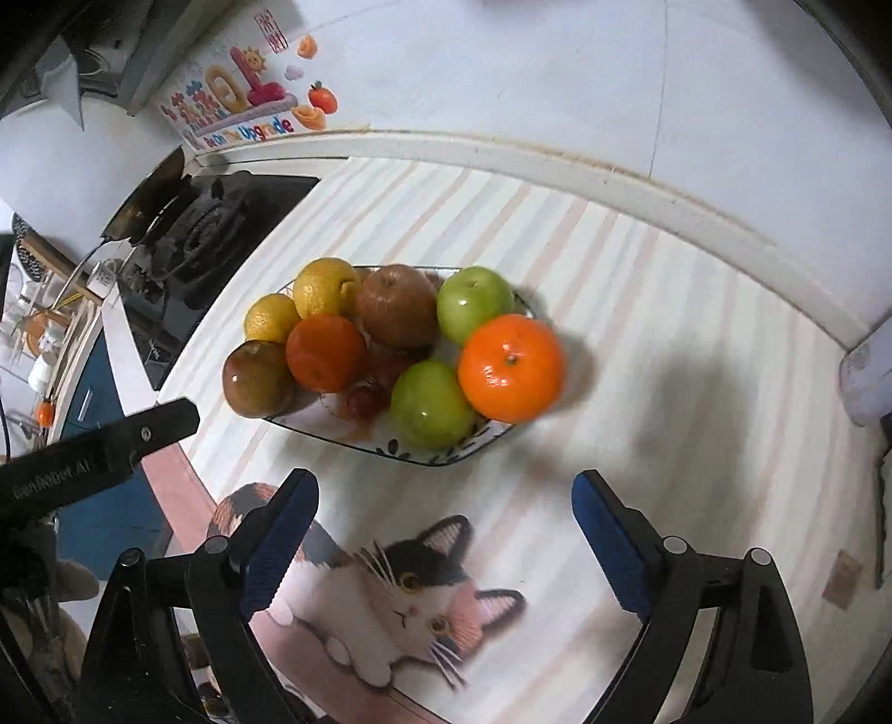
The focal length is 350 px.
1. If the photo were rotated 90 degrees counterclockwise, would the small orange at (512, 360) appear above or below the red tomato at (320, 96)? Answer in JSON.
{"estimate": "above"}
2. Would a right-to-left scan of this photo reach the red tomato at (320, 96) before the small orange at (512, 360)? Answer in JSON.
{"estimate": "no"}
3. Which is nearer to bumping into the top border of the picture: the small orange at (512, 360) or the red tomato at (320, 96)? Answer in JSON.
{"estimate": "the red tomato"}
